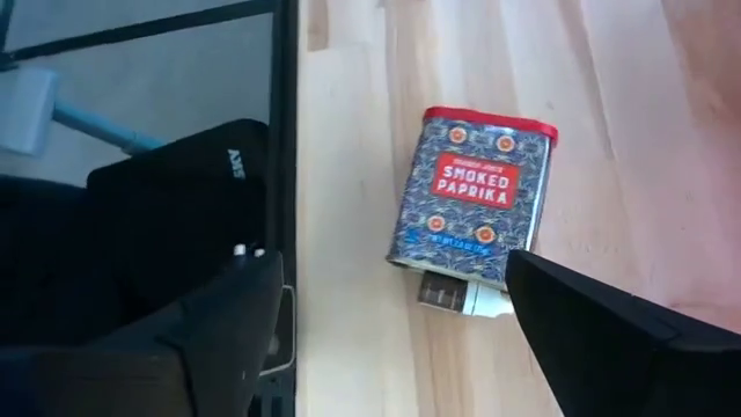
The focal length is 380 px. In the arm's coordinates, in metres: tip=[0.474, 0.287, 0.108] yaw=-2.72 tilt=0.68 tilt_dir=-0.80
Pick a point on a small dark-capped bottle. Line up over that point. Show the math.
Small dark-capped bottle: at (460, 297)
Going straight down, the gripper lands at: (437, 289)
Offset right in the picture ≈ 0.011 m
Offset up in the picture ≈ -0.004 m
Picture right, in the arm's axes = (cos(yaw), sin(yaw)) = (cos(-2.72), sin(-2.72)) = (-0.912, -0.409)
Picture up, in the arm's axes = (-sin(yaw), cos(yaw)) = (0.409, -0.912)
Move = offset right * picture right + offset up * picture up = 0.011 * (-0.912, -0.409) + (-0.004) * (0.409, -0.912) = (-0.012, -0.001) m
Target = tip + move = (0.474, 0.287) + (-0.012, -0.001) = (0.462, 0.286) m
Distance to move = sqrt((-0.012)^2 + (-0.001)^2) = 0.012 m
Lined up before the move (within 0.02 m)? 0.012 < 0.02, so yes
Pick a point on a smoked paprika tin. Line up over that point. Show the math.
Smoked paprika tin: at (470, 198)
Going straight down, the gripper lands at: (437, 289)
Offset right in the picture ≈ 0.019 m
Offset up in the picture ≈ 0.038 m
Picture right, in the arm's axes = (cos(yaw), sin(yaw)) = (cos(-2.72), sin(-2.72)) = (-0.912, -0.409)
Picture up, in the arm's axes = (-sin(yaw), cos(yaw)) = (0.409, -0.912)
Move = offset right * picture right + offset up * picture up = 0.019 * (-0.912, -0.409) + 0.038 * (0.409, -0.912) = (-0.002, -0.042) m
Target = tip + move = (0.474, 0.287) + (-0.002, -0.042) = (0.472, 0.245) m
Distance to move = sqrt((-0.002)^2 + (-0.042)^2) = 0.042 m
Lined up before the move (within 0.02 m)? 0.042 >= 0.02, so no
